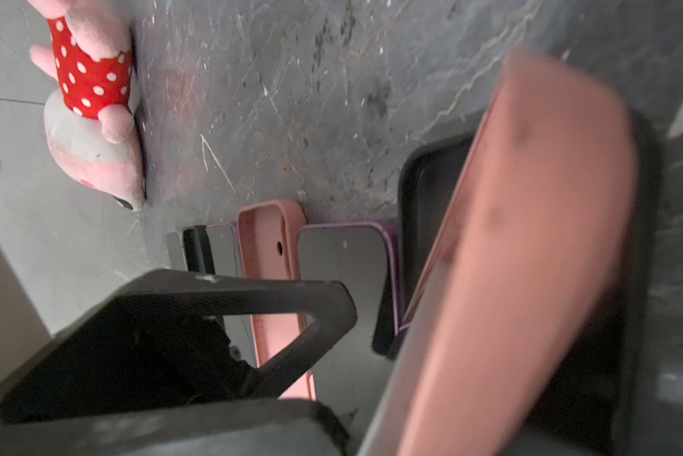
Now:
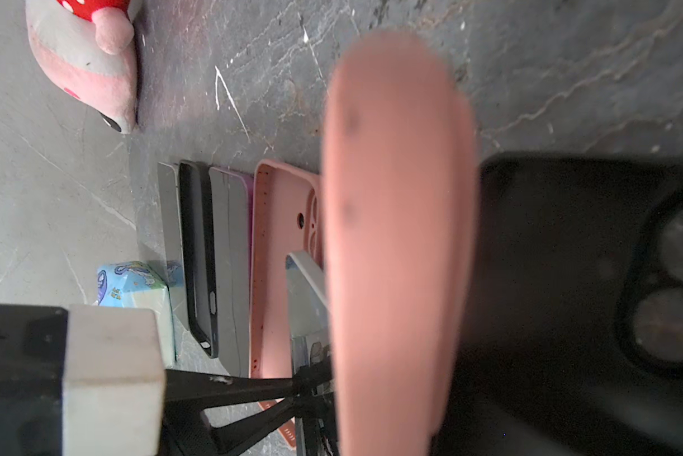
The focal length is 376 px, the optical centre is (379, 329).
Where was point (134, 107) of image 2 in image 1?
[142, 185]
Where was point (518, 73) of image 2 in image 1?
[430, 77]
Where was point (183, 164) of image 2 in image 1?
[186, 228]
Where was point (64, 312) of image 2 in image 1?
moved
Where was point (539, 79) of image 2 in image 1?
[446, 79]
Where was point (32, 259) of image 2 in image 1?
hidden
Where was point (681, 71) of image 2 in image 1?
[551, 44]
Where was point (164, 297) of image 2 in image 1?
hidden
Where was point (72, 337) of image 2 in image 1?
moved
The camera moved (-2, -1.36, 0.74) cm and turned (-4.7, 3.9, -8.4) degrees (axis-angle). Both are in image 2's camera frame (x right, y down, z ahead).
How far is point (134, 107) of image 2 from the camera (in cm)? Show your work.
Same point in image 1: (142, 185)
Lens distortion: small, but non-square pixels can throw off triangulation
Depth by eye ≈ 42.6 cm
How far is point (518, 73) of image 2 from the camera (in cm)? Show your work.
Same point in image 1: (430, 77)
Lens distortion: small, but non-square pixels can throw off triangulation
Depth by eye ≈ 10.6 cm
